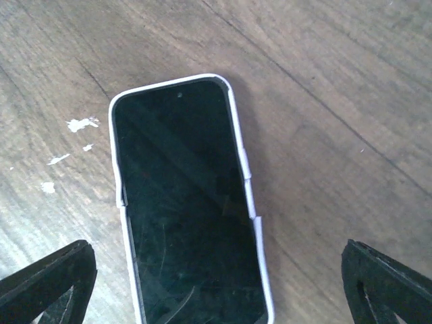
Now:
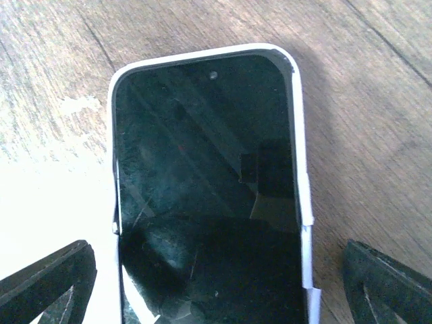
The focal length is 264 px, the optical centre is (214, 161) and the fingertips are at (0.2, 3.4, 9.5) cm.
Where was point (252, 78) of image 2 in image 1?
[204, 95]
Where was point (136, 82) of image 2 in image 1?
[128, 104]
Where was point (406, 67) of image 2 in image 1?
[294, 82]
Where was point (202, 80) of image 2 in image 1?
[173, 99]
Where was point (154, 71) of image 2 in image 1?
[140, 96]
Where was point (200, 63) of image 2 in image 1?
[170, 88]
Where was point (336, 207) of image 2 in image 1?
[265, 170]
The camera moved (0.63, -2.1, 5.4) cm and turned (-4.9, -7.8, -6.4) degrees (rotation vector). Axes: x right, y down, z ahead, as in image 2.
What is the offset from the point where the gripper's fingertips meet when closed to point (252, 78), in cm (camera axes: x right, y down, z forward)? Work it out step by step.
Same point in image 1: (204, 95)
Lens distortion: small
Without the rotation = (204, 95) rotated by (4.9, 7.8, 6.4) degrees = (249, 71)
Parallax in y = 71 - 78 = -7 px, too small to triangulate
Depth by eye ≈ 9.9 cm
Right of the camera = (x - centre x) × depth / focal length = (252 - 214) × 9.9 / 264 = 1.4 cm
Down from the camera = (y - centre y) × depth / focal length = (78 - 161) × 9.9 / 264 = -3.1 cm
Offset = (right, down, depth) - fingertips = (1.4, -3.1, 9.9) - (0.2, 3.4, 9.5) = (1.2, -6.5, 0.4) cm
Between the fingers? no
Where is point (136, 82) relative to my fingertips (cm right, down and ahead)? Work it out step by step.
Same point in image 1: (128, 104)
Lens distortion: small
Without the rotation = (128, 104) rotated by (4.9, 7.8, 6.4) degrees = (173, 75)
Parallax in x = 173 - 136 = 37 px
Pixels from centre = 173 - 214 = -41 px
Depth = (focal length × move right - pixels from centre × move ahead) / parallax = (264 × 0.63 - (-41) × 5.4) / 37 = (166.32 - (-221.4)) / 37 = 387.72 / 37 = 10.5 cm
Right of the camera = (x - centre x) × depth / focal length = (136 - 214) × 10.5 / 264 = -3.1 cm
Down from the camera = (y - centre y) × depth / focal length = (82 - 161) × 10.5 / 264 = -3.1 cm
Offset = (right, down, depth) - fingertips = (-3.1, -3.1, 10.5) - (0.2, 3.4, 9.5) = (-3.3, -6.5, 1.0) cm
Between the fingers? no
